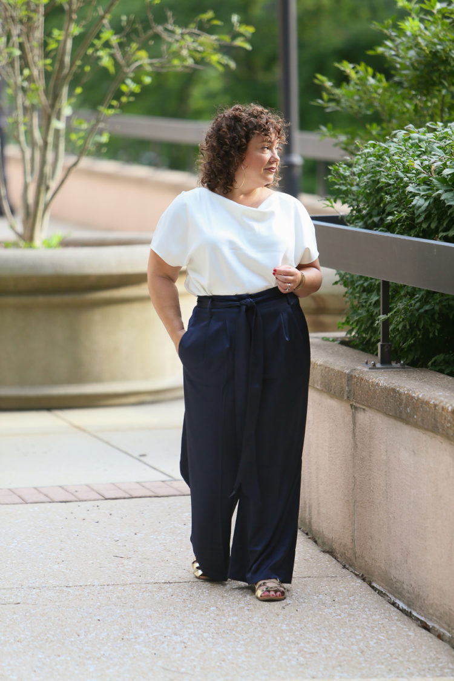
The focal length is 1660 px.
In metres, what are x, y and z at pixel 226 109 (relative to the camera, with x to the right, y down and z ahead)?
(0.00, -0.87, 6.21)

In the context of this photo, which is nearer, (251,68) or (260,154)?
(260,154)

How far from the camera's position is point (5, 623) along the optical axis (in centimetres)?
559

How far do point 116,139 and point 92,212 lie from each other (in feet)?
45.5

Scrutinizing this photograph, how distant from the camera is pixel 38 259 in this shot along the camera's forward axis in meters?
10.9

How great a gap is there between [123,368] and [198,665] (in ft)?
21.2

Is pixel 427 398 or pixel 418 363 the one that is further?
pixel 418 363

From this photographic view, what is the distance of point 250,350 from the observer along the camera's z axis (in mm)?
5894

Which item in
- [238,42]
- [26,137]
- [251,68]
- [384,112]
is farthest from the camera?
[251,68]

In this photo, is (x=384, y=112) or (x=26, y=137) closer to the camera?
(x=384, y=112)

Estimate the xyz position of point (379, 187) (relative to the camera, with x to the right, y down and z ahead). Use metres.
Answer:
(0.65, -0.65, 7.02)

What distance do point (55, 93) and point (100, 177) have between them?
15918mm

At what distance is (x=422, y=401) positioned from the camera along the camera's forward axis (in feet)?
18.2

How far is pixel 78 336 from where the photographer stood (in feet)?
36.8

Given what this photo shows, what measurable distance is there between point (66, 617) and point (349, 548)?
1.38m

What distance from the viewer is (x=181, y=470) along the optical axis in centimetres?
634

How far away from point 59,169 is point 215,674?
8.38 metres

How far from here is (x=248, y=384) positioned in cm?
590

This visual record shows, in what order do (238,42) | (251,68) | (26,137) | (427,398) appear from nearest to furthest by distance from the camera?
(427,398), (238,42), (26,137), (251,68)

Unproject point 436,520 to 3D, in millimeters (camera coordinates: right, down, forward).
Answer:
(691, 596, 5469)

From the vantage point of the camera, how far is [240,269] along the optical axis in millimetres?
5836

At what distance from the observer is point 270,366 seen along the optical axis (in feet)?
19.4

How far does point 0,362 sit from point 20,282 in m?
0.61
